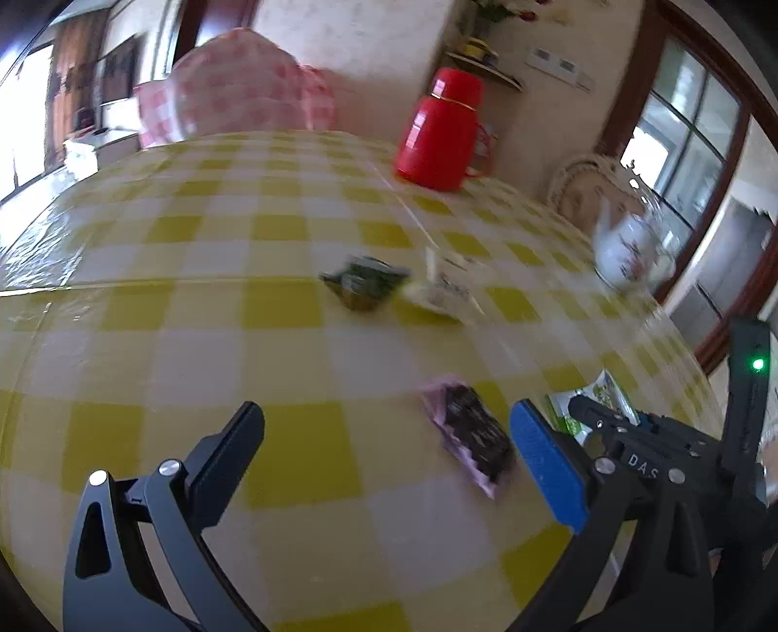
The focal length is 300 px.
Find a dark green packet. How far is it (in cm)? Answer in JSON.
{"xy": [362, 285], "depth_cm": 19.4}
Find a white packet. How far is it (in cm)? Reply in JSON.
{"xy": [443, 292], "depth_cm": 21.8}
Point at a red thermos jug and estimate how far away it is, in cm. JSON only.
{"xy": [438, 131], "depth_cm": 44.0}
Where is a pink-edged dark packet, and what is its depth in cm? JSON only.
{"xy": [467, 438], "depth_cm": 14.6}
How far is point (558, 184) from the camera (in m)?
1.068
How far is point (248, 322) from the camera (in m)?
0.179
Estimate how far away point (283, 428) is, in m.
0.138
